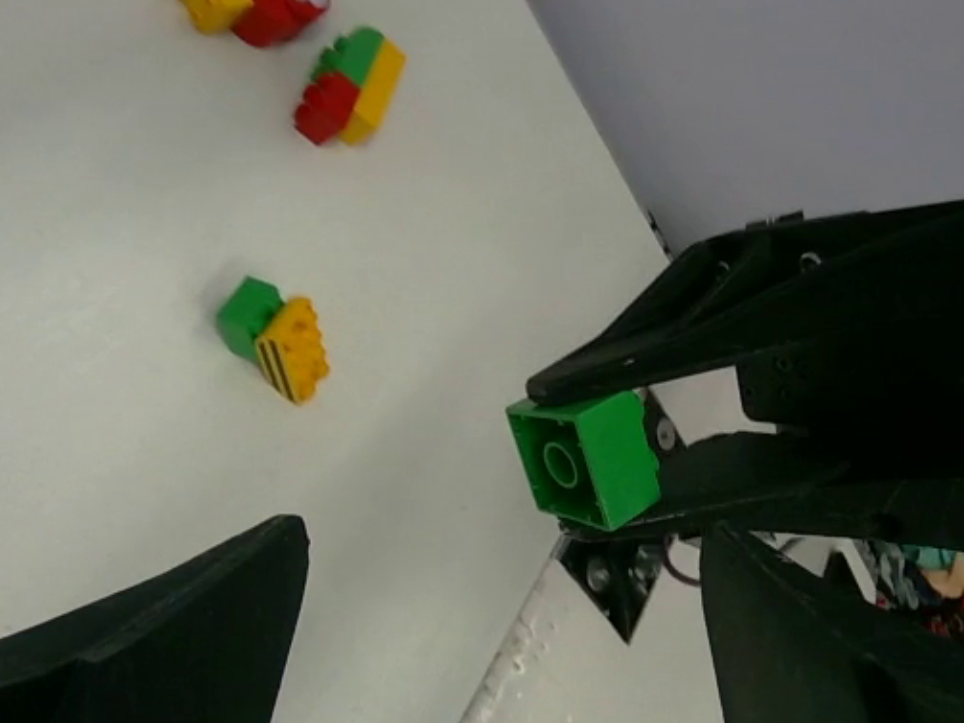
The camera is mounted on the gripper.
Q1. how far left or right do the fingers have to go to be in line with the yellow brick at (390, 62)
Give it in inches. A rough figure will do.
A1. Left: 3 inches

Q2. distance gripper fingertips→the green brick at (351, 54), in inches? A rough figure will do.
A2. Roughly 16 inches

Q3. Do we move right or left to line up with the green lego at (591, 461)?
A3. Right

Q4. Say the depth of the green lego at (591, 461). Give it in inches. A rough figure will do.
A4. Roughly 7 inches

